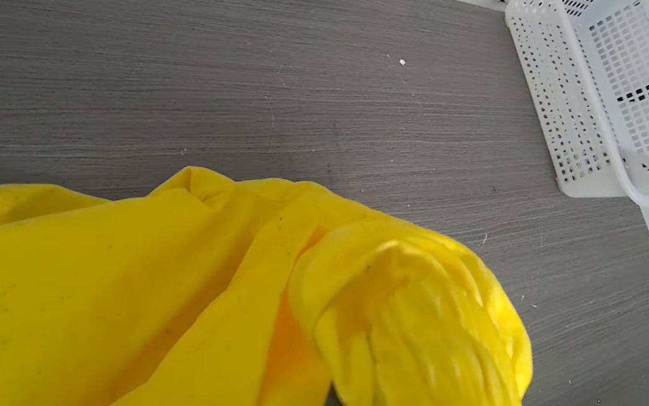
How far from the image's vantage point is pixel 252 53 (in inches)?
15.87

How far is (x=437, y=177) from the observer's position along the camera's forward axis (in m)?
0.452

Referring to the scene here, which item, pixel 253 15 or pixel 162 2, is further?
pixel 253 15

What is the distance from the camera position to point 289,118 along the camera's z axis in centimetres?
40.1

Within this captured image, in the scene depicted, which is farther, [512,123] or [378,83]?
[512,123]

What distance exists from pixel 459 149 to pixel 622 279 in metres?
0.289

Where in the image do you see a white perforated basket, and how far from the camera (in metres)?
(612, 73), 0.626 metres

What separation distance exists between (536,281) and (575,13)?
446 millimetres

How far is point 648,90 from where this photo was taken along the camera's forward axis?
58.1 centimetres

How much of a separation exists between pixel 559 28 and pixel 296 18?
1.083 ft

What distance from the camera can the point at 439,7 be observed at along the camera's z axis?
53.0 centimetres

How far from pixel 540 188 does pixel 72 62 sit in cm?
51.4

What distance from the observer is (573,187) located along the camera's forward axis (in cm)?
49.7

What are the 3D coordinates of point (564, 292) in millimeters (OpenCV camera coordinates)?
(287, 99, 481)

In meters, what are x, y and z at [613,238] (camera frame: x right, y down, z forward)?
(0.403, 0.046, 0.545)

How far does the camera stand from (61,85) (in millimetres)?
333

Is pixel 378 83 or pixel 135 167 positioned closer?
pixel 135 167

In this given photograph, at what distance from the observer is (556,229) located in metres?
0.505
